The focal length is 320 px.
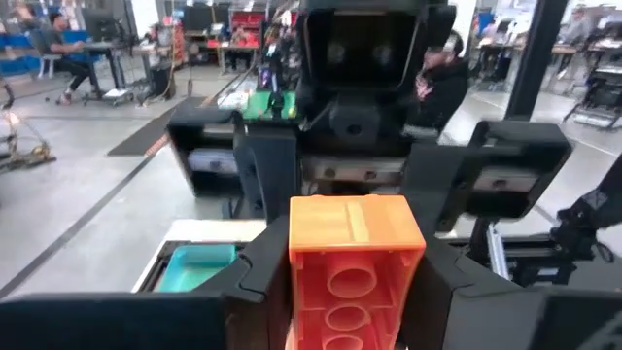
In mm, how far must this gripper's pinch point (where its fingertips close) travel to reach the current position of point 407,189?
47

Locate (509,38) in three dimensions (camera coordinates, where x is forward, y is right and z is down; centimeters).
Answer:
(506.2, 319.7, -226.4)

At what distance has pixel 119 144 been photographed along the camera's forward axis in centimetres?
367.9

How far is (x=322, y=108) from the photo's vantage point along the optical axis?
0.145 metres

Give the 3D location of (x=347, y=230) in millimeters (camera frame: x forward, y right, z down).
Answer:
(76, 8, 13)

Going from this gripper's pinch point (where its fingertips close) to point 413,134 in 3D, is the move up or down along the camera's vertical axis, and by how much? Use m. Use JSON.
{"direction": "up", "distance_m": 0.039}

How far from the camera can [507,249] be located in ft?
2.421

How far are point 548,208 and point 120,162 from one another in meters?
3.975

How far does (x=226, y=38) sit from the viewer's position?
18.175 feet

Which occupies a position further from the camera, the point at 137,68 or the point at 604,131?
the point at 137,68

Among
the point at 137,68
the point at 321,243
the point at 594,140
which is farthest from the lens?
the point at 137,68

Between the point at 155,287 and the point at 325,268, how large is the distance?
676 millimetres

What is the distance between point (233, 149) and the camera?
0.518 feet

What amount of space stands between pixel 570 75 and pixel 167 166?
223.34 inches

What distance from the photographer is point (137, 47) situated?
17.112 feet

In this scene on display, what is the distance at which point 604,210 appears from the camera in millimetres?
662

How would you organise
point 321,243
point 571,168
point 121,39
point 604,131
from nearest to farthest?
point 321,243 < point 571,168 < point 604,131 < point 121,39

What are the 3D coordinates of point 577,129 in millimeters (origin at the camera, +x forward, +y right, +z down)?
(4215, 3585, -650)

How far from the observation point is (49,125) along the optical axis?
4.191m

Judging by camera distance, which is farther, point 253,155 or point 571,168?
point 571,168

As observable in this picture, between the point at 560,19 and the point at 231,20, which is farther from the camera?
the point at 231,20

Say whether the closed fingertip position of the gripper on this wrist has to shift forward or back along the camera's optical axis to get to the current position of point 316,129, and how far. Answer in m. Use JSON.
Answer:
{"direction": "forward", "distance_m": 0.033}

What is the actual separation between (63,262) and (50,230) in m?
0.450

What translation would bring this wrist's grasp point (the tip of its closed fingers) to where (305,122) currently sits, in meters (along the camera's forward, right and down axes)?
(0.036, -0.013, -0.044)

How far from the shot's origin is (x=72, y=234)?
2197mm

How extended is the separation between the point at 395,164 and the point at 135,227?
8.304 feet

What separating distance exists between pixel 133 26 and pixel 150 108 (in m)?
1.402
